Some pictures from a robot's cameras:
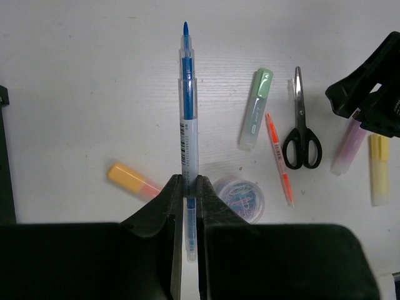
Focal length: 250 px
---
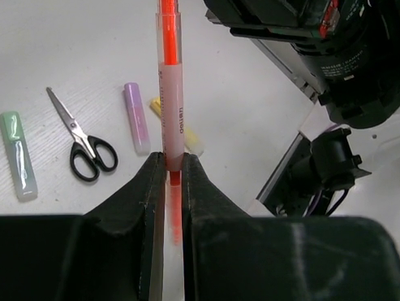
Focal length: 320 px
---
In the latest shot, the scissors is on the left.
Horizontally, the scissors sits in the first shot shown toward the right.
